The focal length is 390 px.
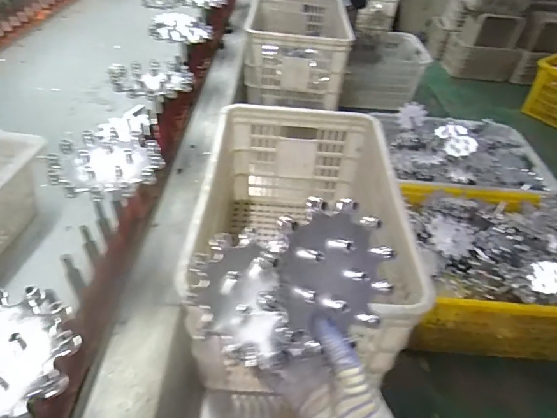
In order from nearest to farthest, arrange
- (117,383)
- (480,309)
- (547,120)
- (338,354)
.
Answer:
(338,354) < (117,383) < (480,309) < (547,120)

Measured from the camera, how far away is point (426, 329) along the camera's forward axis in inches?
51.87

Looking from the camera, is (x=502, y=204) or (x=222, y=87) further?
(x=502, y=204)

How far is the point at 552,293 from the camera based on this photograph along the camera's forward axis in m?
1.15

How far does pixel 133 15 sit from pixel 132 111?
68.6 cm

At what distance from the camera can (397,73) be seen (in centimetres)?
226.5

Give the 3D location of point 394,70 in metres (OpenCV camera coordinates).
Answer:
(0.679, -0.813, 2.263)

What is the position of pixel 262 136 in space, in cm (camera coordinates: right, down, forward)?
(-3.6, -16.8, 88.7)

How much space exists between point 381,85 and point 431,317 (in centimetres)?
152.3

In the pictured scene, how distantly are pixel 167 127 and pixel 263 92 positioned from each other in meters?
0.55

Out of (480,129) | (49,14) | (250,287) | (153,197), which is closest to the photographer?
(250,287)

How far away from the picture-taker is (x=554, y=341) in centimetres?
123.8

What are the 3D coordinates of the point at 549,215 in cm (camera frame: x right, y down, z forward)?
(92.9, 2.1, 132.2)

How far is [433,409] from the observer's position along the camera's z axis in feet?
3.94

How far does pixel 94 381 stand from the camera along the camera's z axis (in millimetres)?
503

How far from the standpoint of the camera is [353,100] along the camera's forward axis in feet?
7.98

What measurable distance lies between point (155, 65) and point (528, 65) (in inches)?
94.84

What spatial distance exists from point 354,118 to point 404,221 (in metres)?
0.32

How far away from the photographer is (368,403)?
33.6 centimetres

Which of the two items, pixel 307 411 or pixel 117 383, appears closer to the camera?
pixel 307 411

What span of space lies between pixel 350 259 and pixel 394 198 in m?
0.31

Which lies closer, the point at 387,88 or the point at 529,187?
the point at 529,187

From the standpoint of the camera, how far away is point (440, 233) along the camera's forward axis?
1267 millimetres
